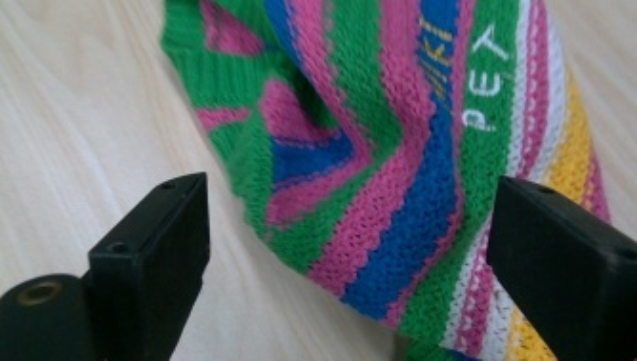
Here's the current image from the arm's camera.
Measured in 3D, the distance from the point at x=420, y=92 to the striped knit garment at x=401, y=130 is 0.013 m.
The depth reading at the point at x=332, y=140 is 0.155 m.
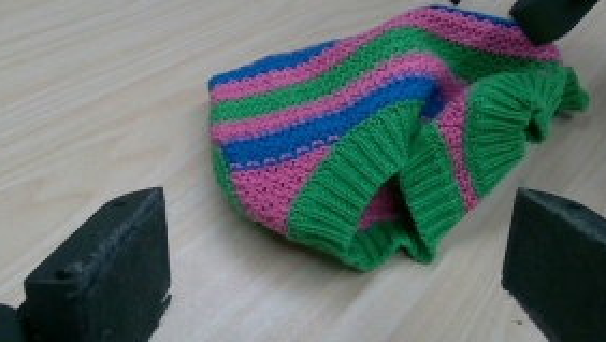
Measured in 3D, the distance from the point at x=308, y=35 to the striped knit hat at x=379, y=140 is 0.153 m.
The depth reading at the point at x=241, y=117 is 0.199 m.
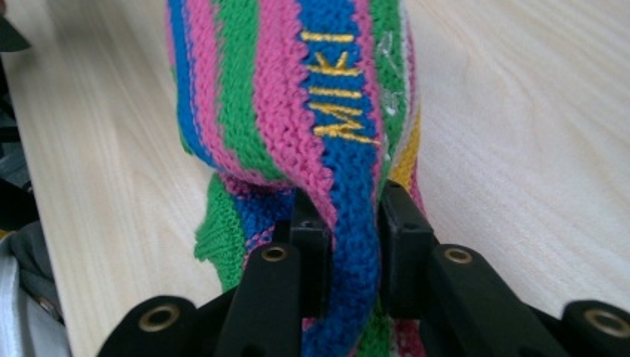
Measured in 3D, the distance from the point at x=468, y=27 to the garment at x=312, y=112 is 0.137 m.
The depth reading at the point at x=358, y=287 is 0.074 m.
